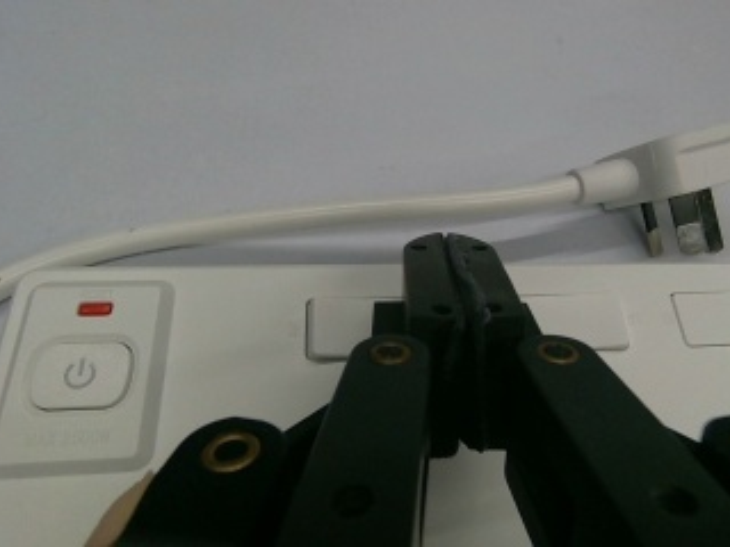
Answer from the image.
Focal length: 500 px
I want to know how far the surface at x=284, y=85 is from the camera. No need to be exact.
172 millimetres
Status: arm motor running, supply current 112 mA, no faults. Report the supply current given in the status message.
112 mA
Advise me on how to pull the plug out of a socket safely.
Grip the plug's body firmly and pull it straight out, without tugging on the cable.
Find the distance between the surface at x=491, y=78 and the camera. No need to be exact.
177 millimetres
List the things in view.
Power strip, cable, plug, black gripper
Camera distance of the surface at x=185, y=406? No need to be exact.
101 millimetres
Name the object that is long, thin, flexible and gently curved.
A power cable
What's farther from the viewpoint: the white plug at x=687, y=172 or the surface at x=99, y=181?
the surface at x=99, y=181
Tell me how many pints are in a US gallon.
There are 8 US pints in a US gallon.
